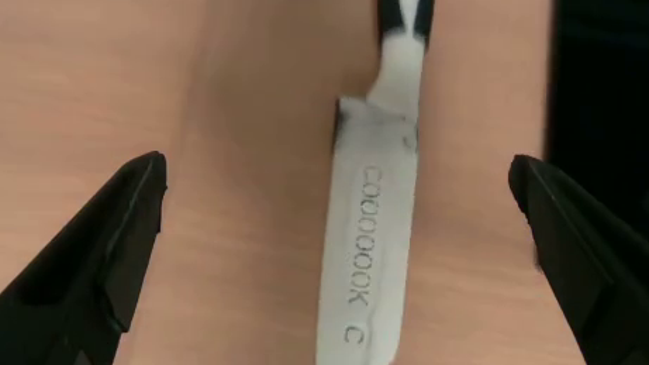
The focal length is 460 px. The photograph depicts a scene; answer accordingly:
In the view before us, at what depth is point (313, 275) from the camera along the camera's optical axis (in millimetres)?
242

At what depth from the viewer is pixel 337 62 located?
0.27 metres

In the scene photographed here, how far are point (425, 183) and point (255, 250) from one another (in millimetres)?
100

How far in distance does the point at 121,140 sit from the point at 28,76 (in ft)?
0.22

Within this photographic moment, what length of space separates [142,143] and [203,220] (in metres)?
0.06

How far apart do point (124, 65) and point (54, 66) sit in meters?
0.04

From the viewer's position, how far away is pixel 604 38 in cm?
28.6

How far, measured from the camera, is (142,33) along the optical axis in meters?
0.27

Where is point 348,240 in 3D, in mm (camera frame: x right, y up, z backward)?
(12, -29, -235)

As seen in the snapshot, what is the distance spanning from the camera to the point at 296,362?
23.2 cm

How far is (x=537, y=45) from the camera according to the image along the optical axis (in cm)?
28.2

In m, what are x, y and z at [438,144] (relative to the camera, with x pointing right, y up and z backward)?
(0.064, 0.022, -0.262)

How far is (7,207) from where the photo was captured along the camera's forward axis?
0.24 m

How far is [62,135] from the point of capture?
247 millimetres

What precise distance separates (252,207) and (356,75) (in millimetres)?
98

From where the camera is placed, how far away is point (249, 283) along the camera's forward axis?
0.24 m

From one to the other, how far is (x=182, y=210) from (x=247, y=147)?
0.05m

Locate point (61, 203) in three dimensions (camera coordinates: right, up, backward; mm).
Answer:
(-142, -11, -239)
